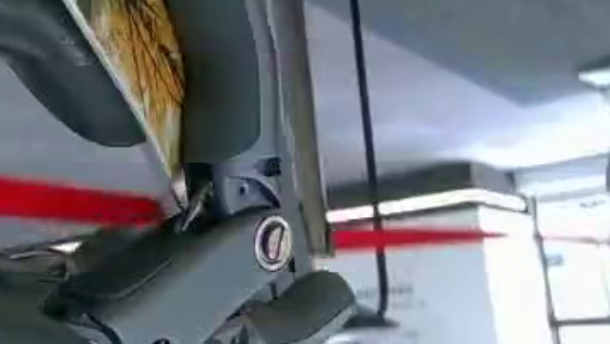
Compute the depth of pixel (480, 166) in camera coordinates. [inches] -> 207.7 inches
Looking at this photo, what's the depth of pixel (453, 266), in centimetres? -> 512.5 centimetres
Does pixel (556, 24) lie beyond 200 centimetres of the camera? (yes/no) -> yes
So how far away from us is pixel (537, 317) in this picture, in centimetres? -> 546.6 centimetres
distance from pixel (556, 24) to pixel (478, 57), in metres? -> 0.353 metres
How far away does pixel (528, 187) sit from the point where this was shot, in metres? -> 5.752 metres
